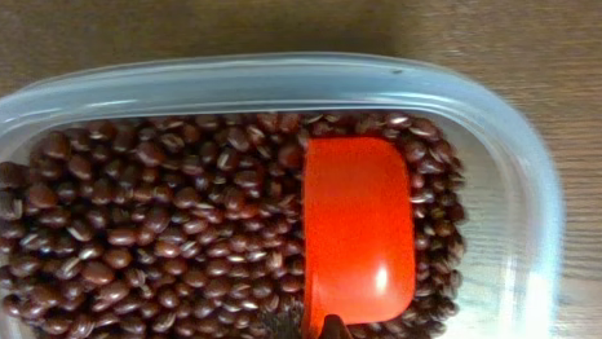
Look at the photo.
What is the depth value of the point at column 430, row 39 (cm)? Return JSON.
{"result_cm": 16.3}

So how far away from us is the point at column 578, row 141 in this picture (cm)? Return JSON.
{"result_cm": 16.9}

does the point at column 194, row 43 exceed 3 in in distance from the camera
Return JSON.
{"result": true}

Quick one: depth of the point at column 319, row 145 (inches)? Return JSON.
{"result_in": 4.6}

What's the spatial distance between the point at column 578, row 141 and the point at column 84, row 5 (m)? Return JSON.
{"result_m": 0.206}

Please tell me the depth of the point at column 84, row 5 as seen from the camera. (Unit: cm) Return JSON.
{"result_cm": 16.6}

